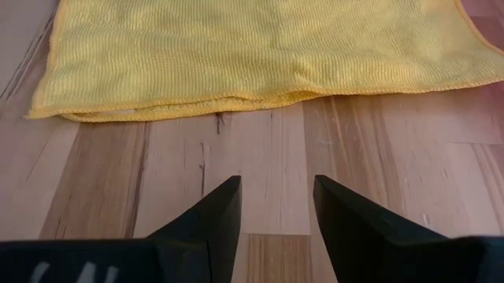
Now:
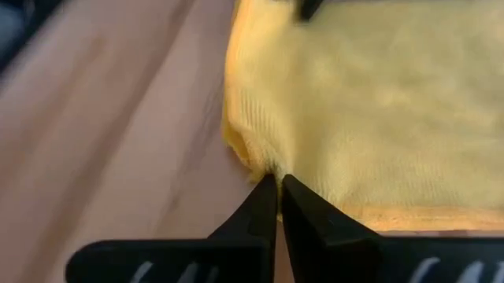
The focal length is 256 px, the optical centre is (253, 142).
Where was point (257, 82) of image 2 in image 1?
[72, 25]
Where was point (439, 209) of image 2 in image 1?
[211, 92]
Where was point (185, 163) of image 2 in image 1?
[6, 92]
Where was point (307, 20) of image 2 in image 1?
out of view
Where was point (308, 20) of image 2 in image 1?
out of view
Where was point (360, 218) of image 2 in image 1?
[151, 106]
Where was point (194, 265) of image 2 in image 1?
on the gripper
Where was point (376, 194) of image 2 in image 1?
[164, 88]
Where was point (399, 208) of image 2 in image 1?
[181, 95]
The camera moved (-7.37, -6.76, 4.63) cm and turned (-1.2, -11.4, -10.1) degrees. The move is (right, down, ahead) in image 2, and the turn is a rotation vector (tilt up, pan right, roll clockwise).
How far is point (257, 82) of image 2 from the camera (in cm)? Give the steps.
Same point in image 1: (72, 25)
Lens distortion: small
Corrected for the turn = (72, 25) rotated by (1.2, 11.4, 10.1) degrees = (159, 8)
Disparity in x = 159 − 257 = -98 px
Pixels from centre = 159 − 253 = -94 px
Depth = (focal length × move right − pixels from centre × move ahead) ÷ disparity = (256 × (-7.37) − (-94) × 4.63) ÷ (-98) = (-1886.72 − (-435.22)) ÷ (-98) = -1451.5 ÷ (-98) = 14.8 cm
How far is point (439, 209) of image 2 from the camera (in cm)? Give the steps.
Same point in image 1: (211, 92)
Lens distortion: small
Corrected for the turn = (211, 92) rotated by (1.2, 11.4, 10.1) degrees = (272, 85)
Disparity in x = 272 − 439 = -167 px
Pixels from centre = 272 − 253 = 19 px
Depth = (focal length × move right − pixels from centre × move ahead) ÷ disparity = (256 × (-7.37) − 19 × 4.63) ÷ (-167) = (-1886.72 − 87.97) ÷ (-167) = -1974.69 ÷ (-167) = 11.8 cm
